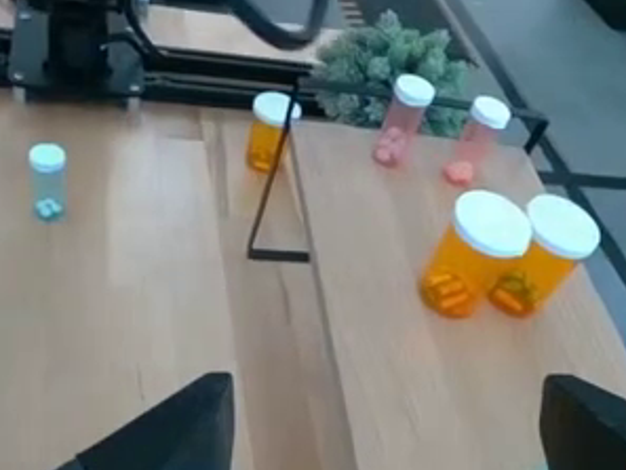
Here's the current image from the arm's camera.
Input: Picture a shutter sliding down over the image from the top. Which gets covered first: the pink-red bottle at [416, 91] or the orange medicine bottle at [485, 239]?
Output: The pink-red bottle
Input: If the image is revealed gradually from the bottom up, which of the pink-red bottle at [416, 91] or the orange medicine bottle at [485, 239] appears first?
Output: The orange medicine bottle
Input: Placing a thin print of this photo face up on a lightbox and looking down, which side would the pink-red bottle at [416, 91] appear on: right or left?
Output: Right
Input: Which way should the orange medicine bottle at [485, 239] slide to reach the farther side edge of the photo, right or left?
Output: Left
